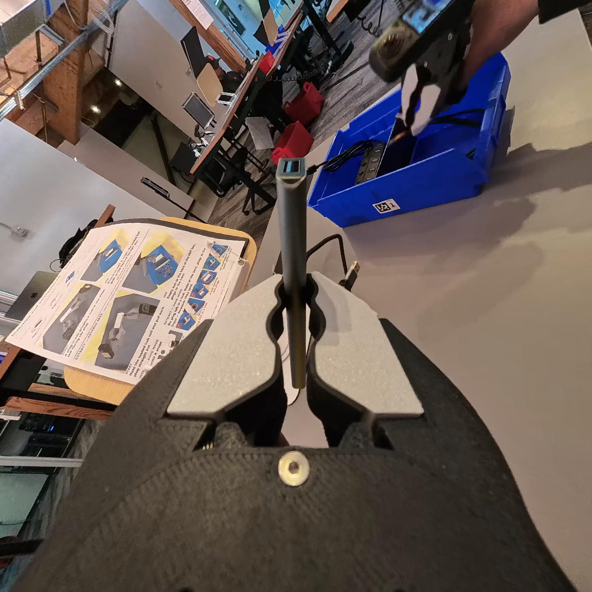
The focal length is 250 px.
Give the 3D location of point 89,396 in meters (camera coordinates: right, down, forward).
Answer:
(-0.314, 0.153, 0.377)

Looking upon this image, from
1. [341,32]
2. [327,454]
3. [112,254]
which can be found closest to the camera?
[327,454]

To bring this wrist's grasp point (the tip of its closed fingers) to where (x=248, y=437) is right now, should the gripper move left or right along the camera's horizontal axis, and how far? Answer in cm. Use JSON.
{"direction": "left", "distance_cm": 7.0}

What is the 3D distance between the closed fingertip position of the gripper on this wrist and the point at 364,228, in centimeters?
41.8

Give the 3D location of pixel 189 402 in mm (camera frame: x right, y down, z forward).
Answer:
(-28, 28, 65)

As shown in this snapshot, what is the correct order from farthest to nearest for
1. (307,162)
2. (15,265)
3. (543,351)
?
(15,265) → (307,162) → (543,351)

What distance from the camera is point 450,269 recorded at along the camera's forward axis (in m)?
0.35

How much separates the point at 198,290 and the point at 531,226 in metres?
0.48

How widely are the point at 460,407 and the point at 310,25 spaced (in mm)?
5246

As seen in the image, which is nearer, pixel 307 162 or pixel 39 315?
pixel 39 315

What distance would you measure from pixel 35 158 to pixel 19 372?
404.8cm

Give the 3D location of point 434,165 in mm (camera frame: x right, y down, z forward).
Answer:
(183, -172, 328)

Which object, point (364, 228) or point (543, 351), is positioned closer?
point (543, 351)

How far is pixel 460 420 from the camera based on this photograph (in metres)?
0.06

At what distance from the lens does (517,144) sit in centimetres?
35.4

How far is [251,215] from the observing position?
10.933 ft

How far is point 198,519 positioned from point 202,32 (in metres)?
5.20

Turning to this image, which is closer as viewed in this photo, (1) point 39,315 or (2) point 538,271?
(2) point 538,271

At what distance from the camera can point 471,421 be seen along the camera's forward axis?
0.199ft

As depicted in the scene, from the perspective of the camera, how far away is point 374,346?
0.08 meters

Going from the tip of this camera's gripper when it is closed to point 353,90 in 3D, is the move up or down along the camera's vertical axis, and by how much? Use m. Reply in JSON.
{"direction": "up", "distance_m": 2.190}

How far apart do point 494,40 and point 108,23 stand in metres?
6.40

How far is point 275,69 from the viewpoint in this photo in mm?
2666

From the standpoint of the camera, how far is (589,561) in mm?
180

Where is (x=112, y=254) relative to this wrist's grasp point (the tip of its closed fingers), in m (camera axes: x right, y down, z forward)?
(-0.357, -0.071, 0.339)

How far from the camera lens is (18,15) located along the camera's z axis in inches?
92.47

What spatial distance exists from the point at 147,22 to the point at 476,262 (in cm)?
779.3
